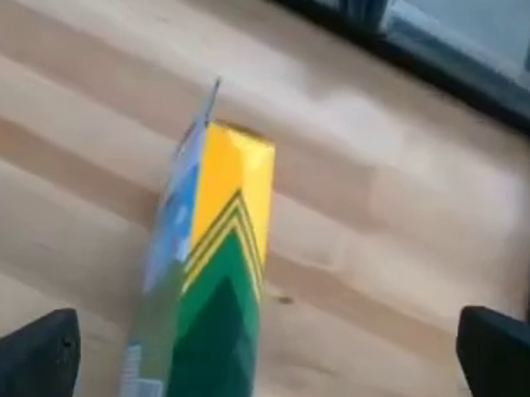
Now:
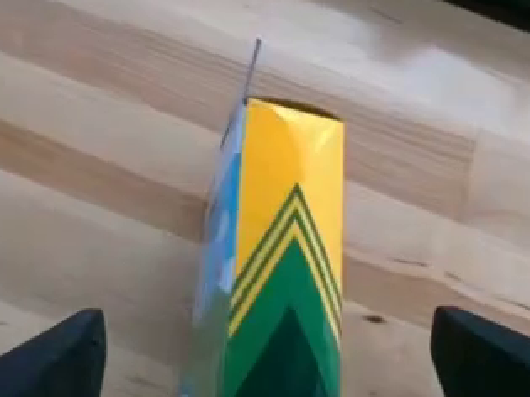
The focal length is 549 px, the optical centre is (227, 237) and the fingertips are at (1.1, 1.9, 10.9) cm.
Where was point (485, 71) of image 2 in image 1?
[384, 113]
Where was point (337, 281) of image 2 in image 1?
[262, 266]
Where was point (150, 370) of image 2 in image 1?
[101, 327]
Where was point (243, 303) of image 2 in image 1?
[191, 273]
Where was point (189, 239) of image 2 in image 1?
[140, 224]
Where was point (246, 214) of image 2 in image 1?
[200, 208]
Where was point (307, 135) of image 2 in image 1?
[249, 153]
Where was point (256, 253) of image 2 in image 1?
[204, 237]
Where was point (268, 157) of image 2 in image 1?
[219, 167]
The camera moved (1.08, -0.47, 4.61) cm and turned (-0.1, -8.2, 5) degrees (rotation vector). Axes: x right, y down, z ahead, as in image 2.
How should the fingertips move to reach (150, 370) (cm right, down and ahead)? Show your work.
Same point in image 1: (101, 327)
Lens distortion: small
With the camera's turn undone = (101, 327) rotated by (0.1, 8.2, -5) degrees = (190, 331)
Disparity in x = 190 − 150 = 40 px
Pixels from centre = 190 − 227 = -37 px
Depth = (focal length × move right − pixels from centre × move ahead) ÷ disparity = (549 × 1.08 − (-37) × 4.61) ÷ 40 = (592.92 − (-170.57)) ÷ 40 = 763.49 ÷ 40 = 19.1 cm
Right of the camera = (x − centre x) × depth ÷ focal length = (150 − 227) × 19.1 ÷ 549 = -2.7 cm
Down from the camera = (y − centre y) × depth ÷ focal length = (370 − 237) × 19.1 ÷ 549 = 4.6 cm
From the fingertips = (right, down, depth) − fingertips = (-2.7, 4.6, 19.1) − (1.1, 1.9, 10.9) = (-3.8, 2.7, 8.2) cm
Is that point where the fingertips would close? no
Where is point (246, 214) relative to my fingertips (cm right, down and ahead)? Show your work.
Same point in image 1: (200, 208)
Lens distortion: small
With the camera's turn undone = (200, 208) rotated by (0.1, 8.2, -5) degrees = (276, 206)
Disparity in x = 276 − 246 = 30 px
Pixels from centre = 276 − 227 = 49 px
Depth = (focal length × move right − pixels from centre × move ahead) ÷ disparity = (549 × 1.08 − 49 × 4.61) ÷ 30 = (592.92 − 225.89) ÷ 30 = 367.03 ÷ 30 = 12.2 cm
Right of the camera = (x − centre x) × depth ÷ focal length = (246 − 227) × 12.2 ÷ 549 = 0.4 cm
Down from the camera = (y − centre y) × depth ÷ focal length = (214 − 237) × 12.2 ÷ 549 = -0.5 cm
From the fingertips = (right, down, depth) − fingertips = (0.4, -0.5, 12.2) − (1.1, 1.9, 10.9) = (-0.7, -2.4, 1.3) cm
Is that point where the fingertips would close? no
